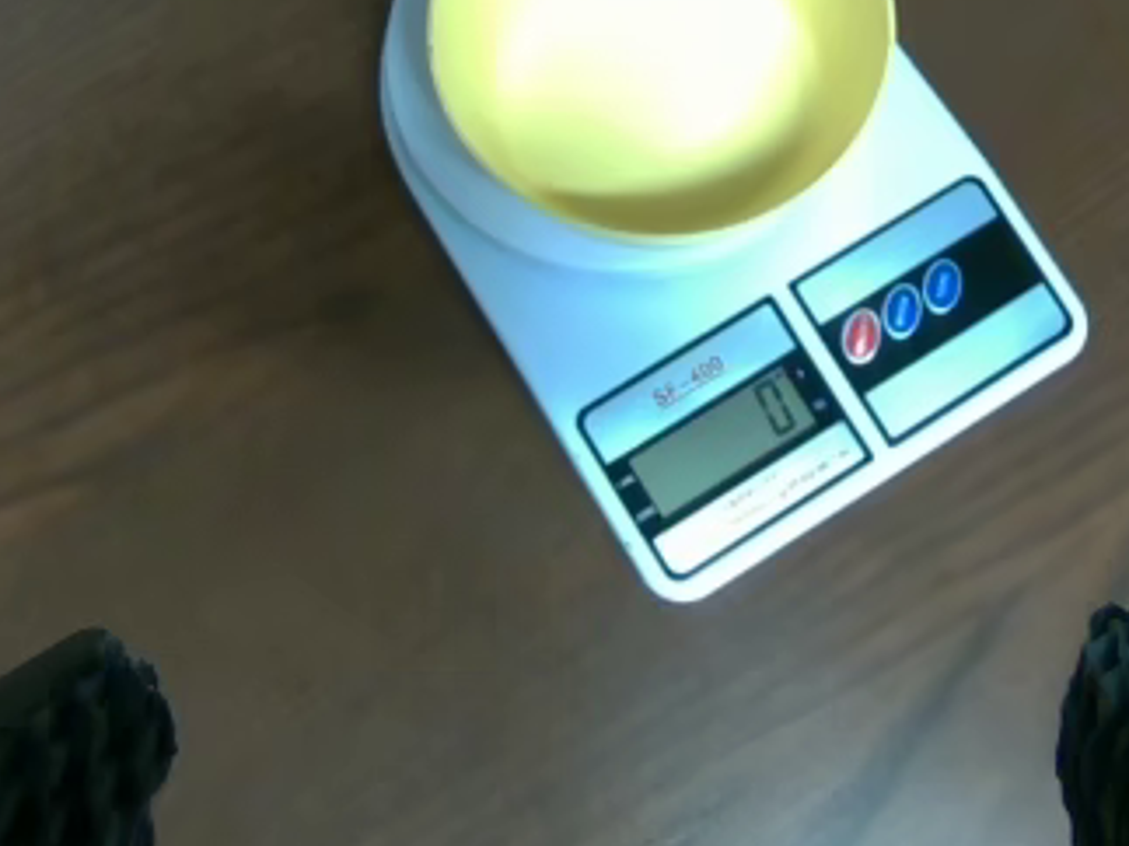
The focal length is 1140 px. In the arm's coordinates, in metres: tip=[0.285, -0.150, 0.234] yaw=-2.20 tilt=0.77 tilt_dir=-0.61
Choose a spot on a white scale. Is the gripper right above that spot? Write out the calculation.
White scale: pixel (760, 361)
Spot straight below the gripper: (626, 679)
Error right in the picture: about 0.037 m
Error up in the picture: about 0.088 m
Picture right, in the arm's axes = (cos(yaw), sin(yaw)) = (cos(-2.20), sin(-2.20)) = (-0.589, -0.808)
Picture up, in the arm's axes = (-sin(yaw), cos(yaw)) = (0.808, -0.589)
Move = error right * picture right + error up * picture up = 0.037 * (-0.589, -0.808) + 0.088 * (0.808, -0.589) = (0.049, -0.082) m
Target = tip + move = (0.285, -0.150) + (0.049, -0.082) = (0.334, -0.232) m
Distance to move = sqrt(0.049^2 + (-0.082)^2) = 0.096 m
Lined up (within 0.02 m)? 0.096 >= 0.02, so no
